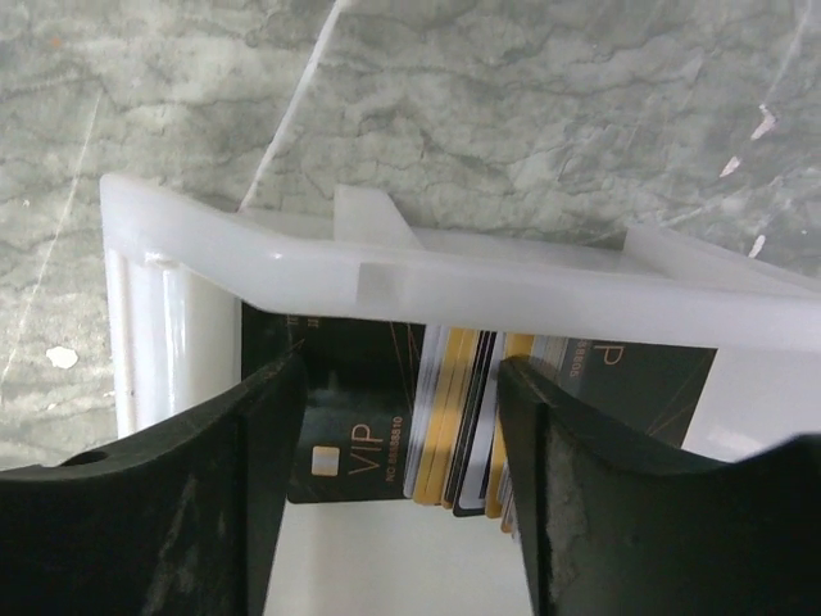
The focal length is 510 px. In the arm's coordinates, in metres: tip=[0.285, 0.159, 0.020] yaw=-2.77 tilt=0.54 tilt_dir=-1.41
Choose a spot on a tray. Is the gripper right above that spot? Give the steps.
Tray: at (423, 276)
Where the gripper would land: (409, 361)
Error right in the picture ~ -0.004 m
Error up in the picture ~ 0.045 m
Picture right, in the arm's axes = (cos(yaw), sin(yaw)) = (cos(-2.77), sin(-2.77)) = (-0.932, -0.363)
Picture up, in the arm's axes = (-sin(yaw), cos(yaw)) = (0.363, -0.932)
Move = error right * picture right + error up * picture up = -0.004 * (-0.932, -0.363) + 0.045 * (0.363, -0.932) = (0.020, -0.040) m
New position = tip + move = (0.285, 0.159) + (0.020, -0.040) = (0.305, 0.119) m
Length of the move = sqrt(0.020**2 + (-0.040)**2) = 0.045 m
Lined up (within 0.02 m)? 0.045 >= 0.02, so no
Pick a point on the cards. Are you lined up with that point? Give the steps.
Cards: at (449, 430)
Where the gripper would land: (409, 361)
Error right in the picture ~ 0.012 m
Error up in the picture ~ -0.023 m
Picture right, in the arm's axes = (cos(yaw), sin(yaw)) = (cos(-2.77), sin(-2.77)) = (-0.932, -0.363)
Picture up, in the arm's axes = (-sin(yaw), cos(yaw)) = (0.363, -0.932)
Move = error right * picture right + error up * picture up = 0.012 * (-0.932, -0.363) + (-0.023) * (0.363, -0.932) = (-0.020, 0.017) m
New position = tip + move = (0.285, 0.159) + (-0.020, 0.017) = (0.265, 0.176) m
Length of the move = sqrt((-0.020)**2 + 0.017**2) = 0.026 m
Lined up (within 0.02 m)? 0.026 >= 0.02, so no
